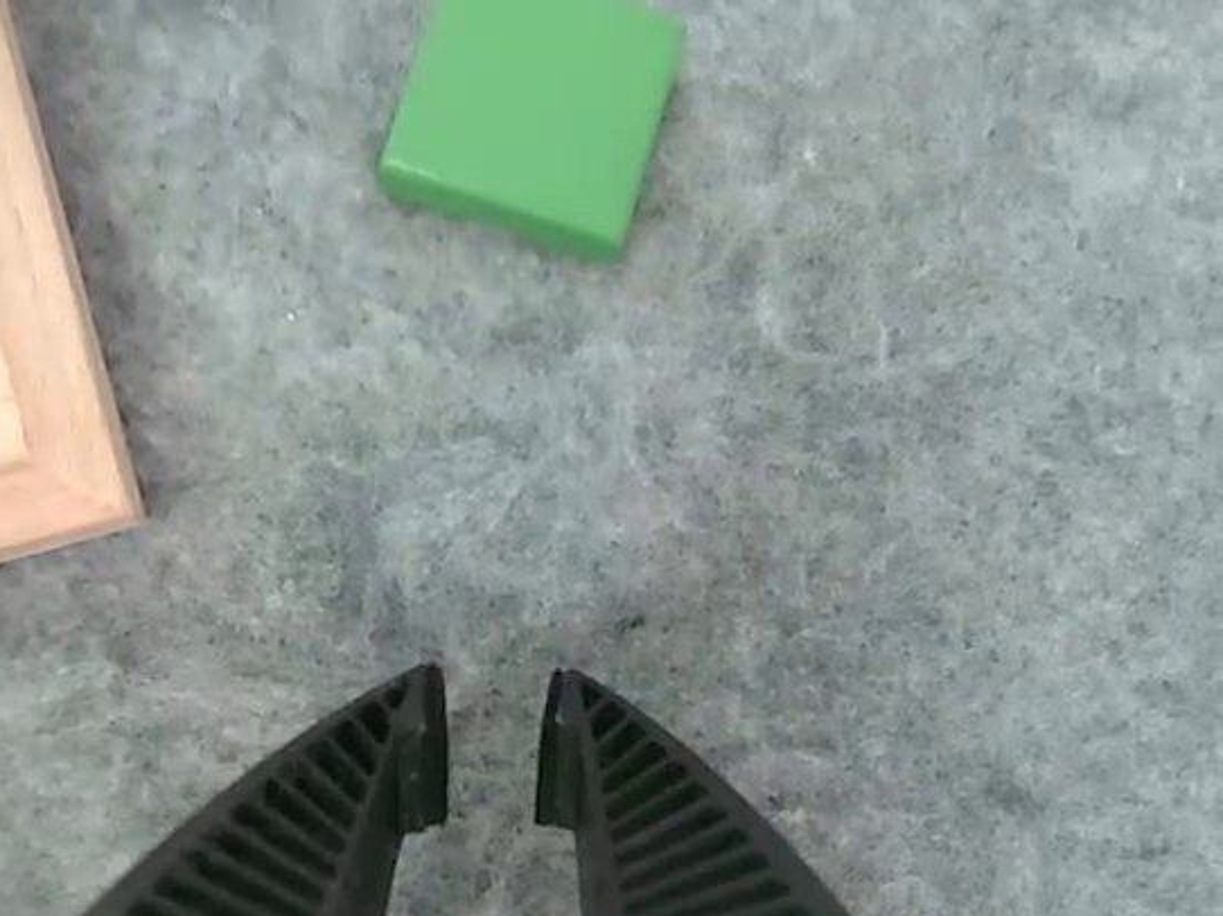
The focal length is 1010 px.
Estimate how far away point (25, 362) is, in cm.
13.0
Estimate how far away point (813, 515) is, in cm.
15.5
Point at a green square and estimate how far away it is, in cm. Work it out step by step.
Position in the image: (535, 116)
Edges: (409, 68), (653, 142)
Apparent size = sqrt((653 - 409)**2 + (142 - 68)**2) = 255 px
Actual size ~ 3.6 cm
Depth = focal length * actual size / apparent size = 1010 * 3.6 / 255 = 14.3 cm
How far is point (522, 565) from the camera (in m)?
0.148
